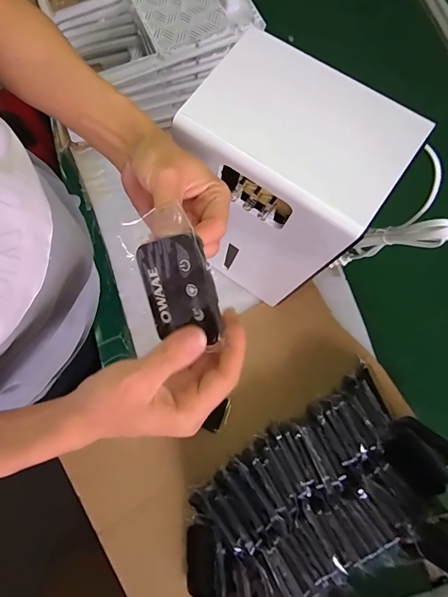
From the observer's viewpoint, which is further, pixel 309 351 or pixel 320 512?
pixel 309 351

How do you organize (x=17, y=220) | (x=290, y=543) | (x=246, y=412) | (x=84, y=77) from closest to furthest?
(x=17, y=220) → (x=84, y=77) → (x=290, y=543) → (x=246, y=412)

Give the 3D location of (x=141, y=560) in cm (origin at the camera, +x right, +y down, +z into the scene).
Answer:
(-12.0, 36.3, 55.3)

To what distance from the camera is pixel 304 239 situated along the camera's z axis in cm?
40.1

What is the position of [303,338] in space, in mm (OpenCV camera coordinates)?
(127, 62, 679)

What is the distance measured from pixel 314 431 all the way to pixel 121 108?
499 millimetres

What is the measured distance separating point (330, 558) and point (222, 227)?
1.613 feet

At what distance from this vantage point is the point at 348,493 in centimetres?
57.7

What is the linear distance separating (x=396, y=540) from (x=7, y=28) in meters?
0.759

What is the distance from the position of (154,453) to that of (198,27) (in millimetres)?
712

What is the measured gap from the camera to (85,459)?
0.584 metres

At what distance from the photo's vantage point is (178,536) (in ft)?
1.911

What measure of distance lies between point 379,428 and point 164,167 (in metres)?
0.487

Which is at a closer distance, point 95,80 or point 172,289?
point 172,289

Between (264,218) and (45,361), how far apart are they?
0.985ft

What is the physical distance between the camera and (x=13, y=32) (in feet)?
1.037

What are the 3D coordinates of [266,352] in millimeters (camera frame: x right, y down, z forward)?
(65, 86, 671)

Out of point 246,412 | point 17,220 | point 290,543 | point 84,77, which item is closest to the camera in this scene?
point 17,220

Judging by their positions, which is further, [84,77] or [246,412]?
[246,412]

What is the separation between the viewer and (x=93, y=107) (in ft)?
1.103

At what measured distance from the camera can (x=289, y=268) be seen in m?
0.489

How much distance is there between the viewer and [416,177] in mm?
752

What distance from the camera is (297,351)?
67.8cm
